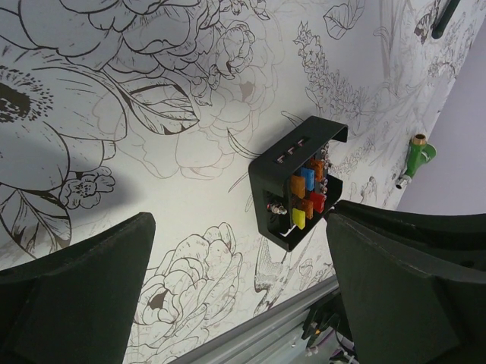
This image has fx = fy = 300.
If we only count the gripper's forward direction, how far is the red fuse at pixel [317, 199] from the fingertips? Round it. ~3 inches.
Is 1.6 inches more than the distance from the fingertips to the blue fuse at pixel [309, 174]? No.
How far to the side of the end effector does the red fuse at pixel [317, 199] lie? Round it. 3 inches right.
